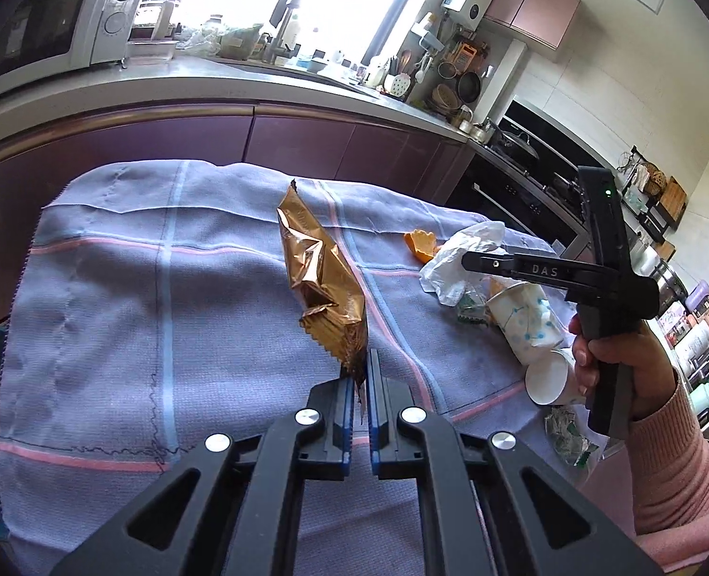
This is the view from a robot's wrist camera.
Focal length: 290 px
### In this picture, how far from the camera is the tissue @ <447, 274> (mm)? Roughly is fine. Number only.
247

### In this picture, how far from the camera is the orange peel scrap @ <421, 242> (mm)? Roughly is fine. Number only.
308

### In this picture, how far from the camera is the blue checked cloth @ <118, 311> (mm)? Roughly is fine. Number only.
130

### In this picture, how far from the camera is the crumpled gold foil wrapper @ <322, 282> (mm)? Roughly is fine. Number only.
124

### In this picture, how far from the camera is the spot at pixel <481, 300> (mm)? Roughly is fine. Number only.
264

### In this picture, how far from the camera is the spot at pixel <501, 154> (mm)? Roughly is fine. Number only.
1439

